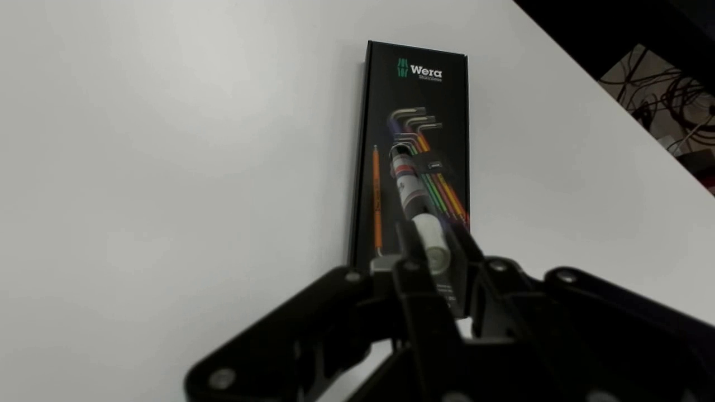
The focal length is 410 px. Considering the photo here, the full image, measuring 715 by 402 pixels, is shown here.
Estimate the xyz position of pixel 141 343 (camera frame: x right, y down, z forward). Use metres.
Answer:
(-0.162, 0.104, 0.304)

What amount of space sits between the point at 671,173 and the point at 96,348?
546mm

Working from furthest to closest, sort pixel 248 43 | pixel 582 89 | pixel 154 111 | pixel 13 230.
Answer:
pixel 582 89 > pixel 248 43 > pixel 154 111 > pixel 13 230

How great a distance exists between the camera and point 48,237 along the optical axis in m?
0.316

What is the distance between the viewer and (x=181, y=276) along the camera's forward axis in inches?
12.71

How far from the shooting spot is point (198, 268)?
32.6 cm

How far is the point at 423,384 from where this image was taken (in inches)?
2.86

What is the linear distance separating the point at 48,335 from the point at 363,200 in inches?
9.84

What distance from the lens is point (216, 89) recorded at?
0.377 m

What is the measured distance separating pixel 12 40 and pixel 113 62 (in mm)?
87

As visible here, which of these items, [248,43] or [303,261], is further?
[248,43]

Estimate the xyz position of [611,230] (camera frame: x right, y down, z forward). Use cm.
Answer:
(24.2, 2.6, 39.3)

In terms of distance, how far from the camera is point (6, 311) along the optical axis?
0.974 ft

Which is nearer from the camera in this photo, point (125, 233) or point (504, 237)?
point (125, 233)

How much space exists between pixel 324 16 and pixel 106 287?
31.9 centimetres

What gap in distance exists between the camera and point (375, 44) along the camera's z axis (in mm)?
379

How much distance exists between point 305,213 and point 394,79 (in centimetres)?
14.4

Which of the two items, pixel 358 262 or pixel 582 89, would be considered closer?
pixel 358 262

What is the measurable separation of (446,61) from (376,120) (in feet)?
0.317

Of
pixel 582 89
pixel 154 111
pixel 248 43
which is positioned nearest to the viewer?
pixel 154 111

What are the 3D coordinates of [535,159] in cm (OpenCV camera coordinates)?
(17.4, -4.3, 40.5)

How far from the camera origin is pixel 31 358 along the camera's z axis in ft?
0.953

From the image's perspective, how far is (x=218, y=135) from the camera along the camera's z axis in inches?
14.31
